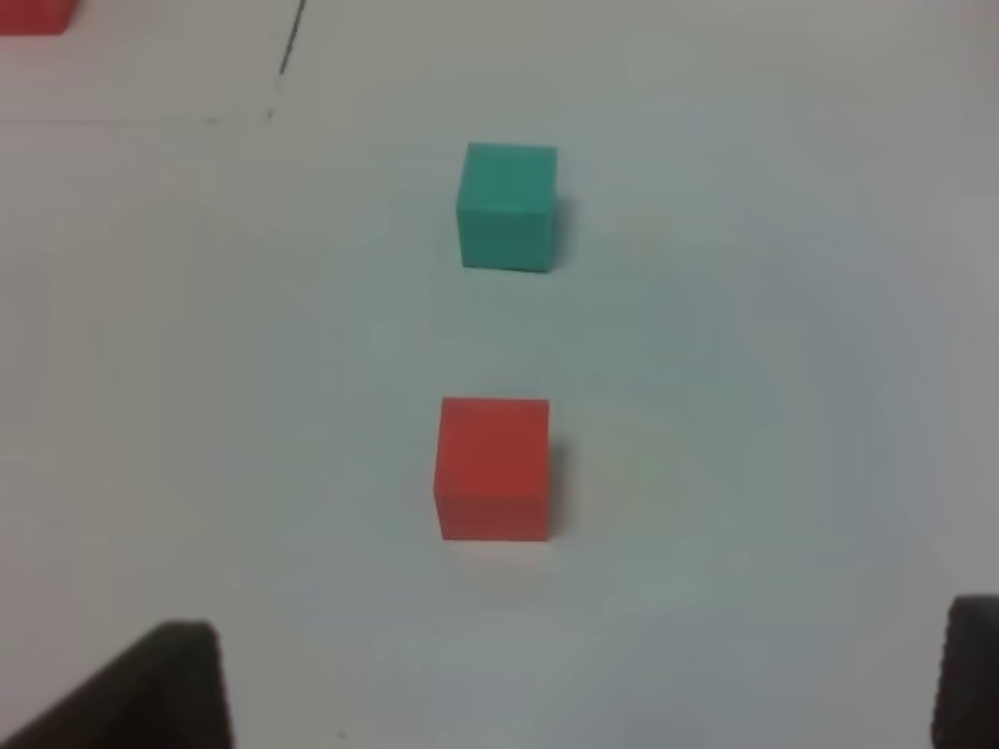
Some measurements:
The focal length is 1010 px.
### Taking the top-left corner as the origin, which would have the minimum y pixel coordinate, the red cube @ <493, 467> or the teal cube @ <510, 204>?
The teal cube

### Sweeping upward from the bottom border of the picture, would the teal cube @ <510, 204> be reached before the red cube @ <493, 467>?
No

